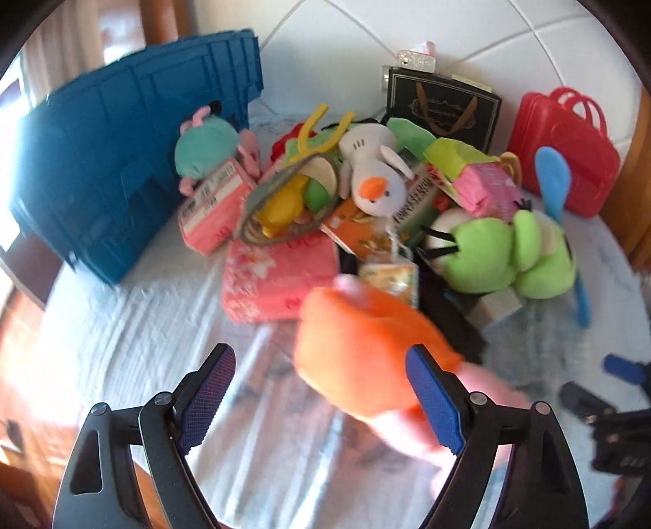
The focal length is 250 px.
what is distance of the spot at pixel (333, 142) to the camera
Roughly is fine. approximately 25 cm
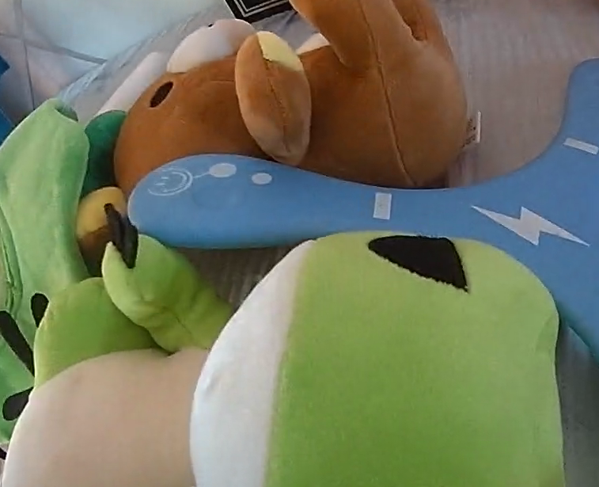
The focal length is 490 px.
what is distance of the spot at pixel (70, 453) to the camera
Roughly is fine. approximately 13 cm
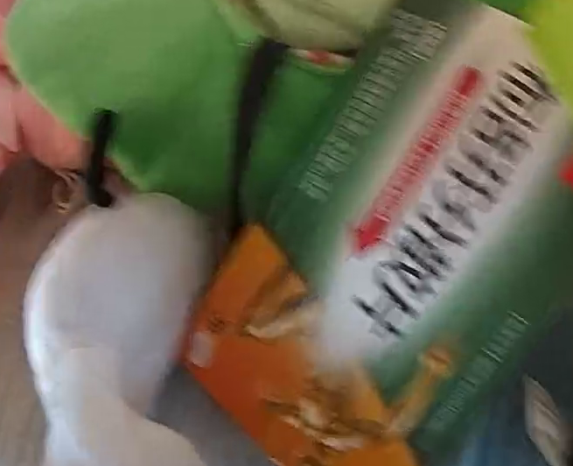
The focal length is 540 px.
what is distance of the spot at pixel (380, 363) to the camera
Roughly is fine. approximately 13 cm
